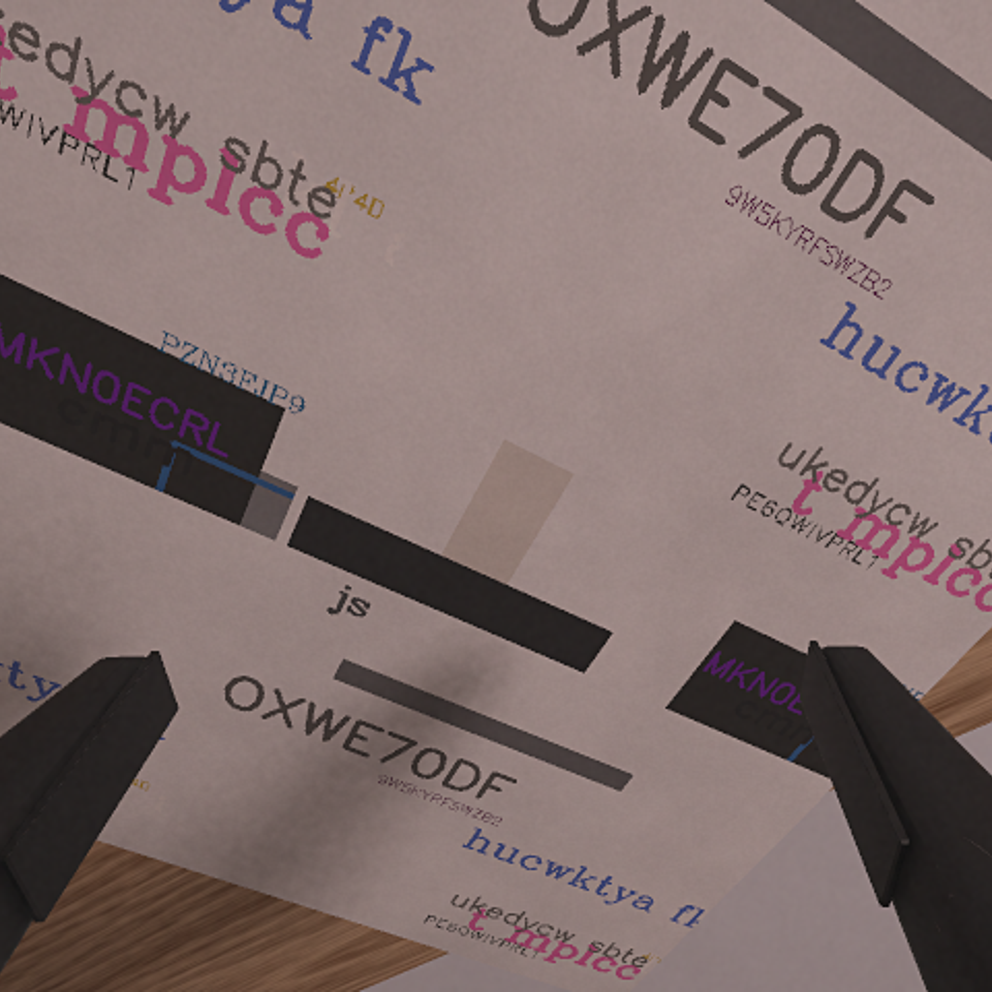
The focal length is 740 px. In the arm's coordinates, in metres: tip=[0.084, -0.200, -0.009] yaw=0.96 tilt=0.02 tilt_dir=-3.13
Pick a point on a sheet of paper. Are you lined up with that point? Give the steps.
Sheet of paper: at (536, 408)
Going straight down, the gripper lands at: (521, 465)
Offset right in the picture: about 0.003 m
Offset up in the picture: about 0.011 m
Picture right, in the arm's axes = (cos(yaw), sin(yaw)) = (cos(0.96), sin(0.96)) = (0.574, 0.819)
Picture up, in the arm's axes = (-sin(yaw), cos(yaw)) = (-0.819, 0.574)
Move = offset right * picture right + offset up * picture up = 0.003 * (0.574, 0.819) + 0.011 * (-0.819, 0.574) = (-0.007, 0.009) m
Target = tip + move = (0.084, -0.200) + (-0.007, 0.009) = (0.077, -0.191) m
Distance to move = sqrt((-0.007)^2 + 0.009^2) = 0.011 m
Lined up (within 0.02 m)? 0.011 < 0.02, so yes
